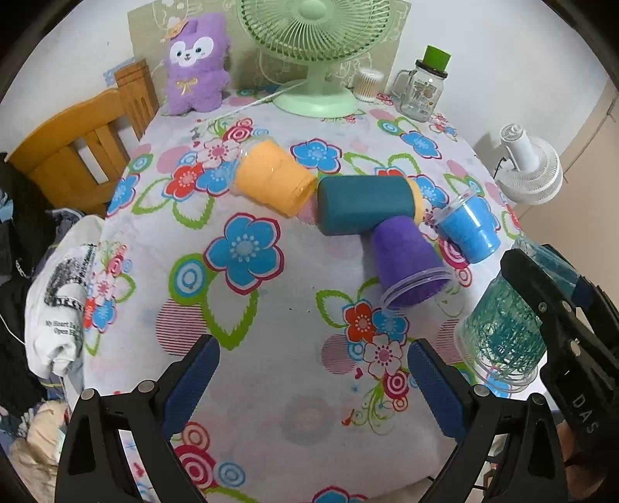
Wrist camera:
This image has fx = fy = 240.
Query: which one closer to camera, the surface at (389,291) or the surface at (480,255)?
(1) the surface at (480,255) (2) the surface at (389,291)
Result: 2
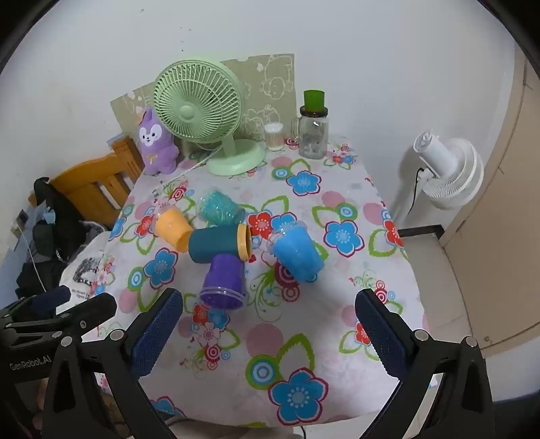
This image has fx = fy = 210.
Query: which one closer to camera, the surface at (164,303) or the surface at (125,232)?
(1) the surface at (164,303) (2) the surface at (125,232)
Result: 1
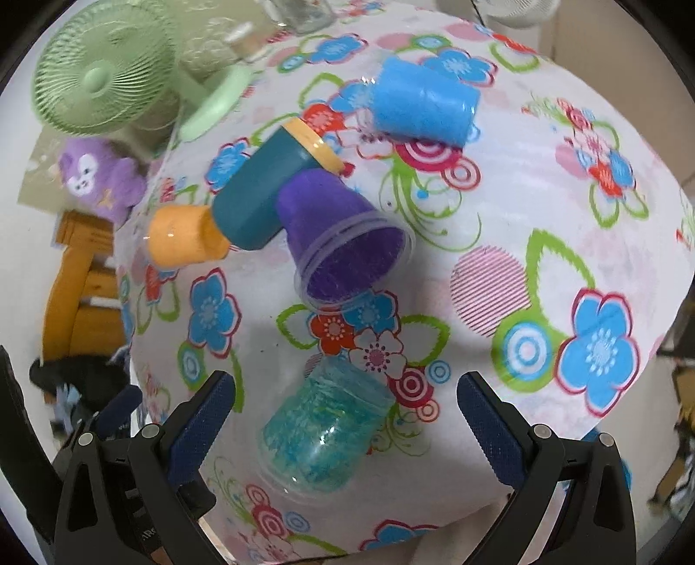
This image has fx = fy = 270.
Query: which one closer to camera, the surface at (142,222) or the surface at (183,302)?
(1) the surface at (183,302) (2) the surface at (142,222)
Result: 1
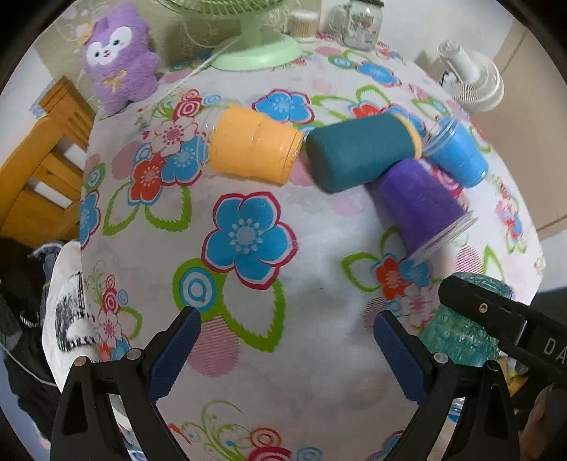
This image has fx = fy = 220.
Query: which one closer to camera, the surface at (301,165) or the surface at (240,314)?
(1) the surface at (301,165) (2) the surface at (240,314)
Result: 2
